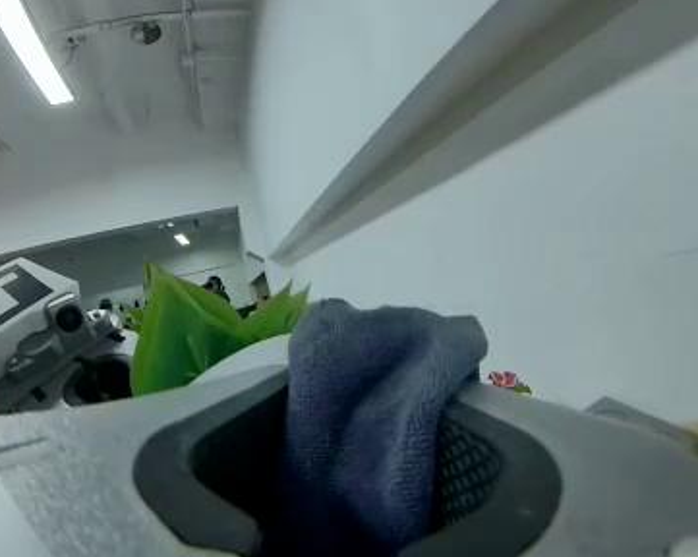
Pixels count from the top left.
[request] At what distance from the camera does the spot at [567, 155] appear?
A) 415 millimetres
B) 842 millimetres
[reply] A) 415 millimetres
[request] I want to know how far the spot at [294, 254] is from the spot at [567, 155].
A) 1567 millimetres
B) 2273 millimetres
C) 3298 millimetres
D) 4786 millimetres
[reply] B) 2273 millimetres
[request] Could you estimate how far the spot at [294, 254] is from the camera?
A) 3985 millimetres
B) 2518 millimetres
C) 1591 millimetres
[reply] B) 2518 millimetres
